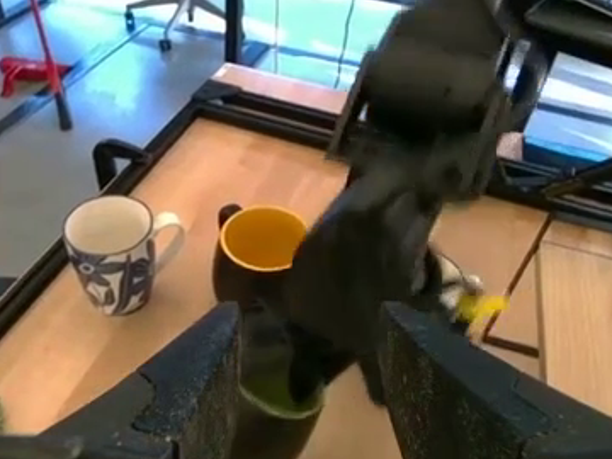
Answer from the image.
From the viewpoint of this photo, the blue-patterned mug seen at (x=113, y=249) is 52cm away.
The distance from the camera to the orange-yellow mug seen at (x=260, y=247) is 55cm.
The depth of the surface at (x=362, y=415) is 53cm.
The image puts the surface at (x=373, y=21) at a depth of 327cm.
The additional distance from the camera to the surface at (x=456, y=257), beyond the surface at (x=481, y=104), is 40cm.
In this image, the depth of the surface at (x=429, y=24) is roughly 31cm.
Relative to the surface at (x=505, y=230), the surface at (x=548, y=31) is further back by 37cm.
